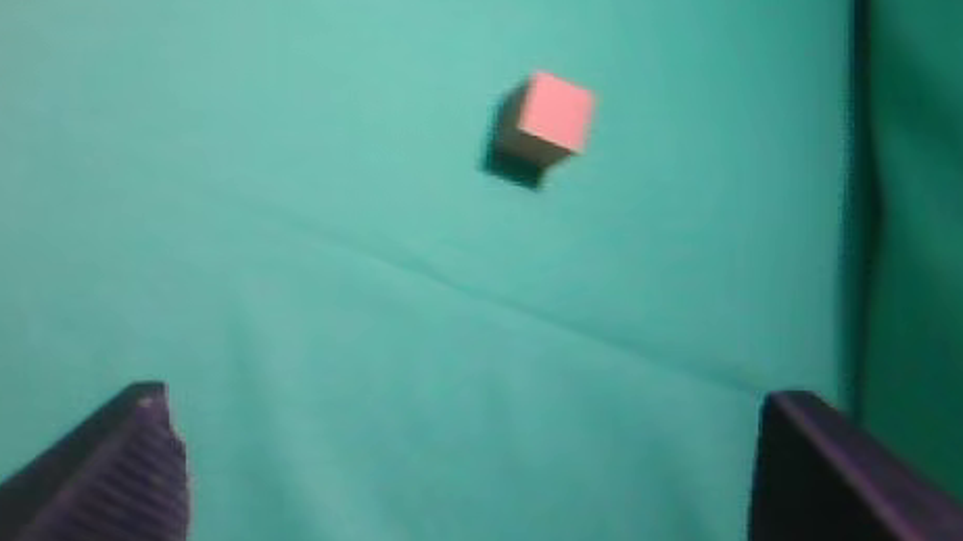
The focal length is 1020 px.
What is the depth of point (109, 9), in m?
0.41
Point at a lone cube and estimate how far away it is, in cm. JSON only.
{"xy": [546, 118], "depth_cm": 44.7}
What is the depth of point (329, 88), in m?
0.44
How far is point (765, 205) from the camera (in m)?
0.52
